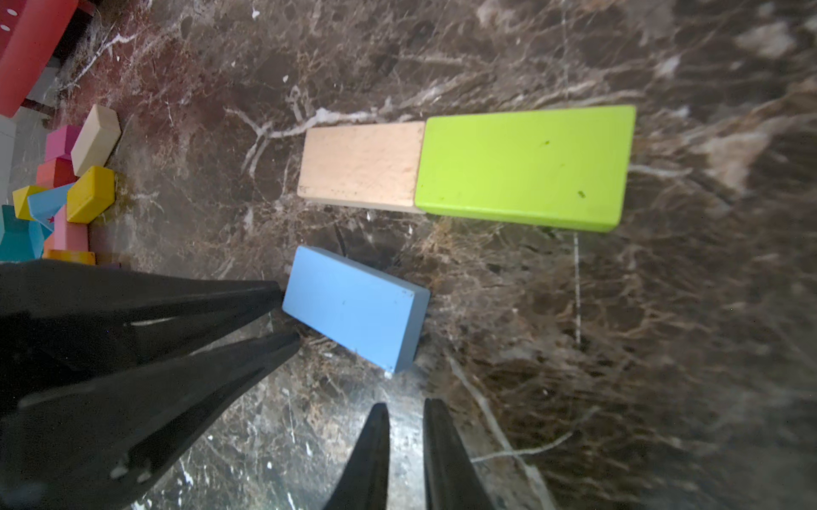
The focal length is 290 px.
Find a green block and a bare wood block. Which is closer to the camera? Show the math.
Green block: at (526, 167), depth ≈ 8.5 cm
Bare wood block: at (361, 162), depth ≈ 11.3 cm
Comparison: 8.5 < 11.3
Answer: green block
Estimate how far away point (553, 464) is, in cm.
8.9
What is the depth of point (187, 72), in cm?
21.0
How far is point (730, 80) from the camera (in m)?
0.077
